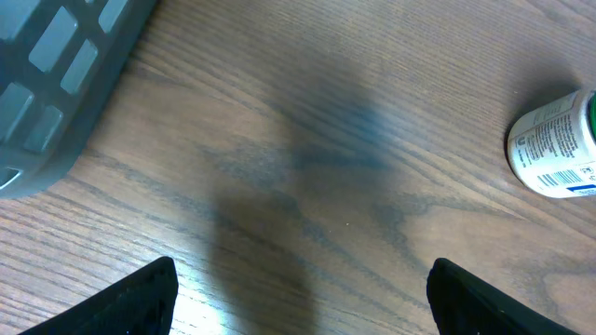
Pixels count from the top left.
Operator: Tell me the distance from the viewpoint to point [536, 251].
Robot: 214 millimeters
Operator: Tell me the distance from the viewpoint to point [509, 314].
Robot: 61 millimeters
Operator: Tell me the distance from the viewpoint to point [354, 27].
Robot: 226 millimeters
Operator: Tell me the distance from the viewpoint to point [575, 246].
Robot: 220 millimeters
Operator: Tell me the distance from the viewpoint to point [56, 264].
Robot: 166 millimeters
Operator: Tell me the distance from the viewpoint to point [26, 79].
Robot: 119 millimeters
